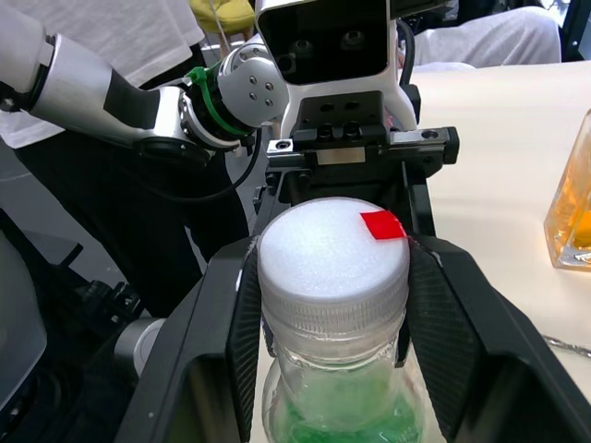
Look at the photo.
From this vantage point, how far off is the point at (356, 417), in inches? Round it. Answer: Around 4 inches.
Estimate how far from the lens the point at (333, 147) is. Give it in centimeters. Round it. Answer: Around 13 centimeters.
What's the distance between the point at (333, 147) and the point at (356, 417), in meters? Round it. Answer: Around 0.09 meters.
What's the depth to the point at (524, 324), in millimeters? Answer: Around 61 millimeters.
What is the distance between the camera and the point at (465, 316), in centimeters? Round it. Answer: Around 6 centimeters.
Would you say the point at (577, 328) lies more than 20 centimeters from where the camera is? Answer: Yes.
